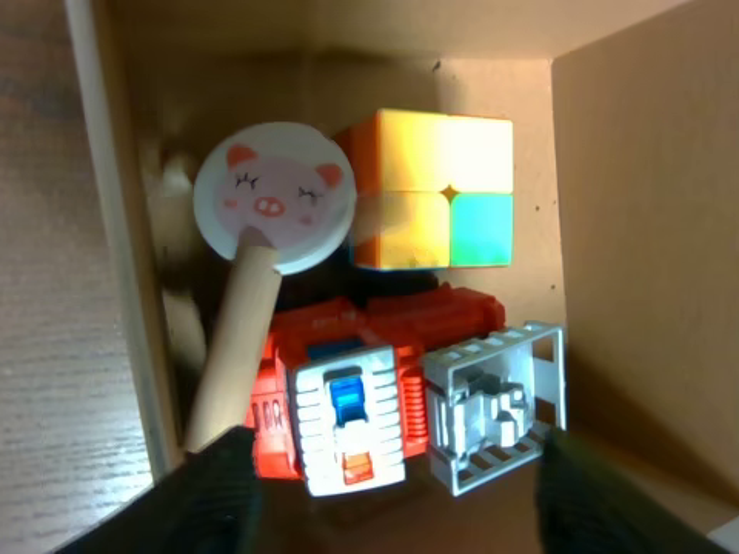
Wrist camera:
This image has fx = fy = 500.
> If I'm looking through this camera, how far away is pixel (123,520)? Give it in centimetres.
6.4 centimetres
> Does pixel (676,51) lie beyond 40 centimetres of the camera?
Nope
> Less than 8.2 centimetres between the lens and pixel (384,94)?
Nope
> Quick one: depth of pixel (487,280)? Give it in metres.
0.228 metres
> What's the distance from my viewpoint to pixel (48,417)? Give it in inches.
6.8 inches
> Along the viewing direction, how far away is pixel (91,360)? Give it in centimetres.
17.5 centimetres
